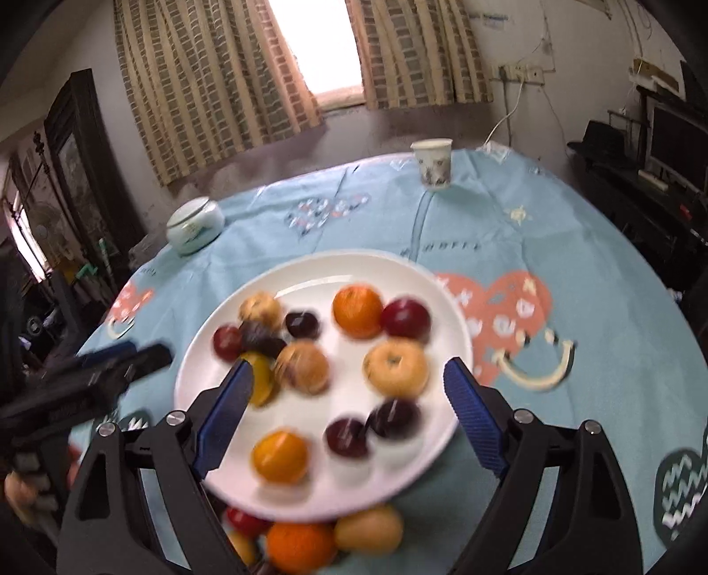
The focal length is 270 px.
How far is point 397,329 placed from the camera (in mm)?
199

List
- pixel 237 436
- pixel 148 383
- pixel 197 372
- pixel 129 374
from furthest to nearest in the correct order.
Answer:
pixel 148 383 > pixel 197 372 > pixel 237 436 > pixel 129 374

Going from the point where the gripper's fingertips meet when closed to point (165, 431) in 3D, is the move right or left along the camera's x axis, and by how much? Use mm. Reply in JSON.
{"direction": "left", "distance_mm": 57}

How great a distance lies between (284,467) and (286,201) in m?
0.53

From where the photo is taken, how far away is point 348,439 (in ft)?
0.49

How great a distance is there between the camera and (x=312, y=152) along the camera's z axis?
1044mm

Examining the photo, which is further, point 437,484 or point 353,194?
point 353,194

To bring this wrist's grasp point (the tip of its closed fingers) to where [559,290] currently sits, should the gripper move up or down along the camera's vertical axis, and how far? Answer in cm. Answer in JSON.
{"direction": "up", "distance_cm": 3.5}

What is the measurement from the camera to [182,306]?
361 millimetres

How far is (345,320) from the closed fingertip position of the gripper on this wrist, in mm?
93

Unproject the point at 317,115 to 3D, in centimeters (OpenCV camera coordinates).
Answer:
(-13.1, -67.9, 90.1)

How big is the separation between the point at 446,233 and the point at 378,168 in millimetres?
311

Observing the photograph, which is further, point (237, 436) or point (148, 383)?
point (148, 383)

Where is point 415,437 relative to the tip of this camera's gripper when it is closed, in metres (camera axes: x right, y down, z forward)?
(0.041, 0.060, 0.025)

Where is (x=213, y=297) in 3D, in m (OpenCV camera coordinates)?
(-0.197, 0.012, 0.356)

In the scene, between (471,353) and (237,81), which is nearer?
(471,353)

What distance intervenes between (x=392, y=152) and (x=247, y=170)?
0.66 m

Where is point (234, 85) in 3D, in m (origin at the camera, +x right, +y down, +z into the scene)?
(-0.428, -0.751, 0.723)

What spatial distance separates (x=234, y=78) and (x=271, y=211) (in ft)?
2.19

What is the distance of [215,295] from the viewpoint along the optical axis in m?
0.36

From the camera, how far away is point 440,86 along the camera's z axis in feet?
2.19

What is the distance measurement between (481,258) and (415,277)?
0.10 m

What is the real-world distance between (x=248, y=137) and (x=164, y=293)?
750 mm

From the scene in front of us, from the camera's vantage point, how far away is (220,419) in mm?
76

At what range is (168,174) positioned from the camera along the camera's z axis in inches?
41.60

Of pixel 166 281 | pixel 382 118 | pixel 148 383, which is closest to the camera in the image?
pixel 148 383

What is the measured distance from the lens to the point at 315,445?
173 mm
